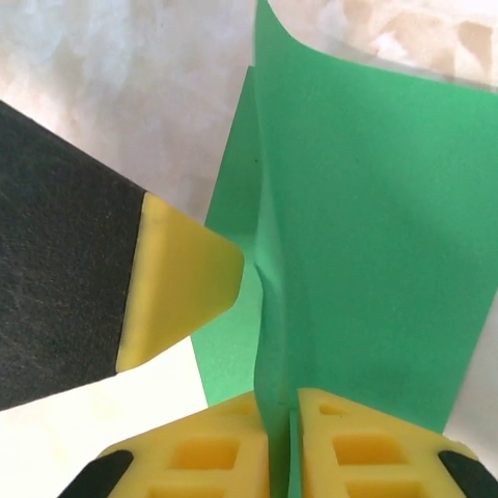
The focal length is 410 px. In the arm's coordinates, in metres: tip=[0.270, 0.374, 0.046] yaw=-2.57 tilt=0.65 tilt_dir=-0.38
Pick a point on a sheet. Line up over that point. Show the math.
Sheet: pixel (387, 228)
Spot straight below the gripper: (329, 376)
Gap right in the picture ≈ 0.019 m
Gap up in the picture ≈ 0.044 m
Picture right, in the arm's axes = (cos(yaw), sin(yaw)) = (cos(-2.57), sin(-2.57)) = (-0.841, -0.541)
Picture up, in the arm's axes = (-sin(yaw), cos(yaw)) = (0.541, -0.841)
Move = gap right × picture right + gap up × picture up = 0.019 × (-0.841, -0.541) + 0.044 × (0.541, -0.841) = (0.008, -0.047) m
Target = tip + move = (0.270, 0.374) + (0.008, -0.047) = (0.278, 0.327) m
Distance to move = √(0.008² + (-0.047)²) = 0.048 m
Lined up before the move (within 0.02 m)? 0.048 ≥ 0.02, so no
